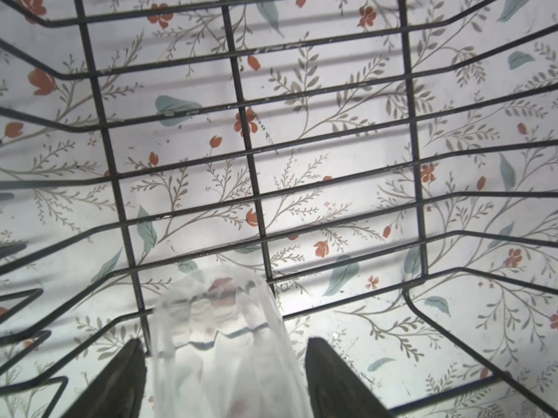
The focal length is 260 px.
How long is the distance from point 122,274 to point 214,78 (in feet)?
0.444

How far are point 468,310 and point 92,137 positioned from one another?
31.0 cm

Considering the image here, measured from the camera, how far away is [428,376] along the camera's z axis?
244 millimetres

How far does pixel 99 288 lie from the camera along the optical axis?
6.05 inches

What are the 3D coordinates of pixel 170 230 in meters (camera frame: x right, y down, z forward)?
(-0.074, 0.013, 0.164)

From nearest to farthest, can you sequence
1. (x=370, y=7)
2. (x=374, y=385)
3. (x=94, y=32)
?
1. (x=94, y=32)
2. (x=370, y=7)
3. (x=374, y=385)

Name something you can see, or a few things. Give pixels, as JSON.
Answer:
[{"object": "black wire dish rack", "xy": [241, 108]}, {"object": "small clear glass", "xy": [221, 337]}]

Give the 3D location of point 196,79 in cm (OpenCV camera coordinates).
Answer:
(-5.3, -7.8, 15.9)

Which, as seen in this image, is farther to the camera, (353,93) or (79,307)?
(353,93)

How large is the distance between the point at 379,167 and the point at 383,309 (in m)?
0.104

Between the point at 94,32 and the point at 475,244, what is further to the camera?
the point at 475,244

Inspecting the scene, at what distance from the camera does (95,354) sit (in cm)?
15.8

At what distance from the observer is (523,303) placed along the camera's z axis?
0.865ft

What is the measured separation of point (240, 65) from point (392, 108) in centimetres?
11.3

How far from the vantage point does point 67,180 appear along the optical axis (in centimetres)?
14.0

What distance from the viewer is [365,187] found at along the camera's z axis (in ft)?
0.674

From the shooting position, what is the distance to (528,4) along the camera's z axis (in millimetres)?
229

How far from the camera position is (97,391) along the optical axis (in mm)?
62
